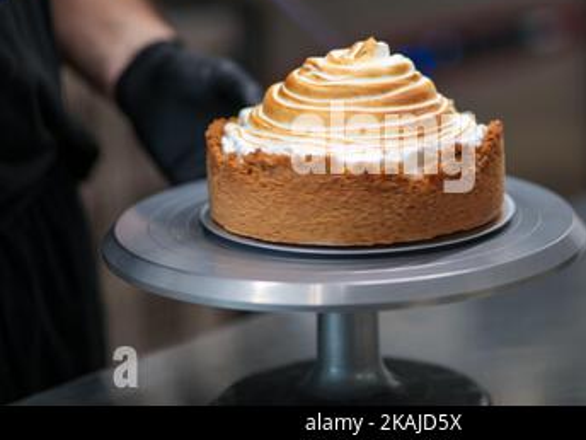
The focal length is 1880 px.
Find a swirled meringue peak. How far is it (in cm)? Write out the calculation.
Location: (355, 110)
Endpoints: (225, 127), (484, 127)
Span in pixels = 484 - 225 = 259 px
True span ≈ 16.7 cm
Depth = focal length × true span / span in pixels = 1880 × 16.7 / 259 = 121.2 cm
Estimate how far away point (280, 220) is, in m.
1.186
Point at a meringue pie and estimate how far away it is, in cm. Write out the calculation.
Location: (353, 157)
Endpoints: (210, 161), (503, 154)
Span in pixels = √((503 - 210)² + (161 - 154)²) = 293 px
True span ≈ 18.7 cm
Depth = focal length × true span / span in pixels = 1880 × 18.7 / 293 = 120.0 cm
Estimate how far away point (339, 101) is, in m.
1.211
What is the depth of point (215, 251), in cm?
118.1
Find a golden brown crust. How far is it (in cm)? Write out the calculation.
Location: (346, 198)
Endpoints: (210, 195), (499, 202)
Span in pixels = √((499 - 210)² + (202 - 195)²) = 289 px
True span ≈ 18.2 cm
Depth = focal length × true span / span in pixels = 1880 × 18.2 / 289 = 118.4 cm
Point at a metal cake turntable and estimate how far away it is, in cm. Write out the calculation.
Location: (341, 289)
Endpoints: (106, 261), (569, 261)
Span in pixels = 569 - 106 = 463 px
True span ≈ 28.8 cm
Depth = focal length × true span / span in pixels = 1880 × 28.8 / 463 = 116.9 cm
